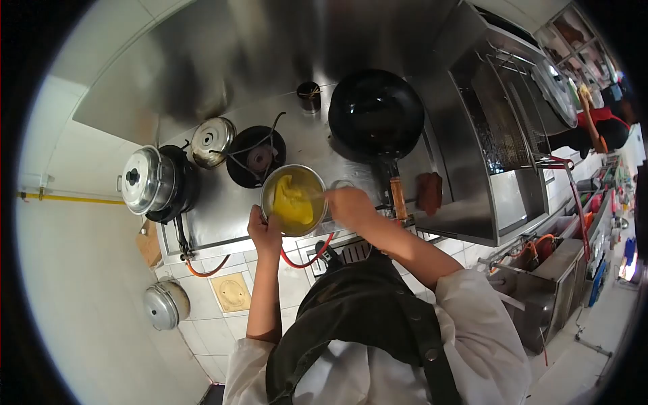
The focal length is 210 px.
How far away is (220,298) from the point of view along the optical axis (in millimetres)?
1405

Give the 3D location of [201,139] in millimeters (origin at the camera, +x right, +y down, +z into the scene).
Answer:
(-550, -299, 685)

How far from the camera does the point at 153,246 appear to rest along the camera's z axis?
1194 mm

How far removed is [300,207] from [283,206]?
0.130ft

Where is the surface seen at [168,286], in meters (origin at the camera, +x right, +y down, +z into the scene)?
(-1.536, 0.679, 1.361)

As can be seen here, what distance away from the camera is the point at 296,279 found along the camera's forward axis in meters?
1.358

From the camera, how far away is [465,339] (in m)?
0.177

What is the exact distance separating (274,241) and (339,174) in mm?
410

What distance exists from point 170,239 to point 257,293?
27.75 inches

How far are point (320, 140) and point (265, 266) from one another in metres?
0.562

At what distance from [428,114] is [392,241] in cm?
69.6

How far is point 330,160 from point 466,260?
1.456 meters

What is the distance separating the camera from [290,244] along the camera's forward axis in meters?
1.402

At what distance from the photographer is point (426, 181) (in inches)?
27.63

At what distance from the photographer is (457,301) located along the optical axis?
0.251 meters

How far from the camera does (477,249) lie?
151.9cm

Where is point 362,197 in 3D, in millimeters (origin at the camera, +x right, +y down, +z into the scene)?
(48, -27, 362)

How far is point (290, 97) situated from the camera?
2.800 feet
